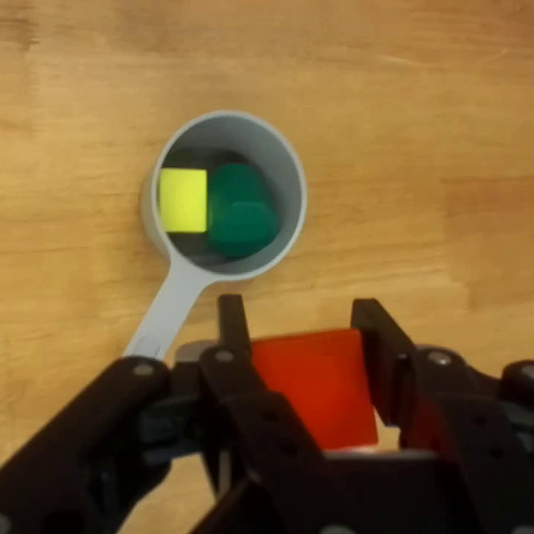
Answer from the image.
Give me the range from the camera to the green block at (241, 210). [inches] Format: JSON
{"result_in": 11.4}
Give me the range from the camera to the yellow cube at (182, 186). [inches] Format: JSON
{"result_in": 11.5}
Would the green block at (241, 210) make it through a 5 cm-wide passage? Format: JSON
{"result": true}
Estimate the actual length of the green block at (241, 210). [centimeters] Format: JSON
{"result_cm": 5.2}
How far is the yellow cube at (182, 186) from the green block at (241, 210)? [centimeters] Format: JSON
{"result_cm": 3.4}
